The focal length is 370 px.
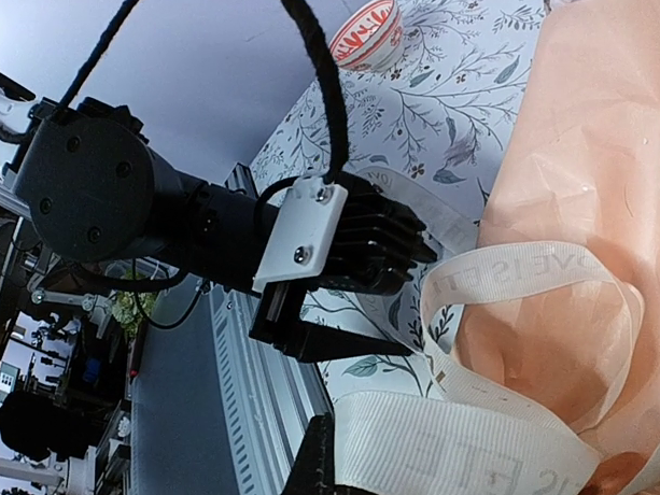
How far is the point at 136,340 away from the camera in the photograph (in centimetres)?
73.9

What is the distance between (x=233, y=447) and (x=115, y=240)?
29.2 centimetres

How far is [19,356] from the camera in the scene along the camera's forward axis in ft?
8.54

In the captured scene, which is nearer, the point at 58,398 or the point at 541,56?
the point at 541,56

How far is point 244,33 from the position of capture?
1.869ft

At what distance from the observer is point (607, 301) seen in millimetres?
104

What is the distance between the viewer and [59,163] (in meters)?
0.12

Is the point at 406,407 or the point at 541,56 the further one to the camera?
the point at 541,56

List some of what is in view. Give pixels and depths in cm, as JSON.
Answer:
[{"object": "cream ribbon", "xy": [522, 270], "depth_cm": 12.8}, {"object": "paper", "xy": [598, 147], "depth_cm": 11.9}]

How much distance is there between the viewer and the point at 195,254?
0.637 ft

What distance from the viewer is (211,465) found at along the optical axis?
342mm

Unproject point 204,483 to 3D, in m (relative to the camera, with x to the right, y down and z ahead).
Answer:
(-0.142, 0.266, 0.338)

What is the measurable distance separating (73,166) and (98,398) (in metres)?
3.57

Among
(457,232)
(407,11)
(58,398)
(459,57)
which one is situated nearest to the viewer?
(457,232)

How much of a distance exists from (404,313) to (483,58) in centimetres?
24.0

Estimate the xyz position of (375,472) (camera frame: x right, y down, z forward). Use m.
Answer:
(0.009, 0.046, 0.065)

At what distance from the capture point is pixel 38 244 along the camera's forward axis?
725 mm

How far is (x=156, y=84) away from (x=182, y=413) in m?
0.55
